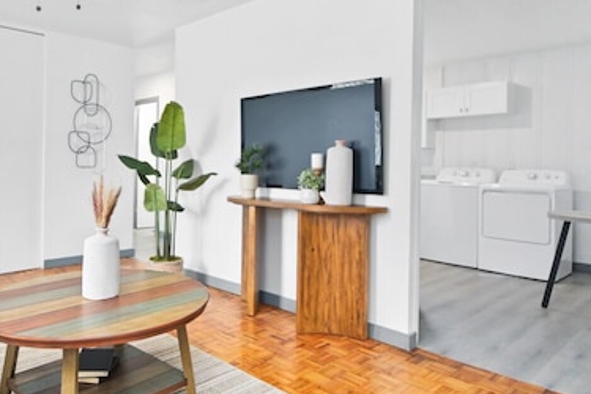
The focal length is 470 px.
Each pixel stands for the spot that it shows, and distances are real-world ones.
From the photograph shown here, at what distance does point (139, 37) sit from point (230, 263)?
2694 mm

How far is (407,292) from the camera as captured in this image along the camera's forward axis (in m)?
3.06

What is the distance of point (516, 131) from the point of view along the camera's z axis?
5.94m

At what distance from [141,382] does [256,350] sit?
890 millimetres

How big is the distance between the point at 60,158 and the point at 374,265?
3.49 metres

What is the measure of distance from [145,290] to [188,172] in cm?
212

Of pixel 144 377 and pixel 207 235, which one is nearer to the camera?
pixel 144 377

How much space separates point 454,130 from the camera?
6.36 m

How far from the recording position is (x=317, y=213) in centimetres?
325

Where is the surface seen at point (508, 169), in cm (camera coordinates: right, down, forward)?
(250, -36, 599)

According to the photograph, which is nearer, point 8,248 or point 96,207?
point 96,207

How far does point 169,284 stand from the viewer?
7.76 ft

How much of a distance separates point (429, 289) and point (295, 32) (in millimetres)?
2622

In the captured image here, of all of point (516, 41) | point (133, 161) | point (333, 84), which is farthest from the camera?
point (516, 41)

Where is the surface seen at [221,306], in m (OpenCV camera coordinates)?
(-0.61, 0.86, 3.73)

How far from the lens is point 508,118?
597cm

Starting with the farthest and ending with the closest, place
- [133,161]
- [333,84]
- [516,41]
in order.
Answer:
[516,41] → [133,161] → [333,84]

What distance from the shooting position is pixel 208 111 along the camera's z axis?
14.0 ft

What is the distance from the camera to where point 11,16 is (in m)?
4.03

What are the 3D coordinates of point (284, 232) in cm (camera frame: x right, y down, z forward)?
(-11, 27, 376)

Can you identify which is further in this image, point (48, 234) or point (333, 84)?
point (48, 234)

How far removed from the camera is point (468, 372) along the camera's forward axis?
2.82 metres

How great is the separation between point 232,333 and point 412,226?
4.45ft
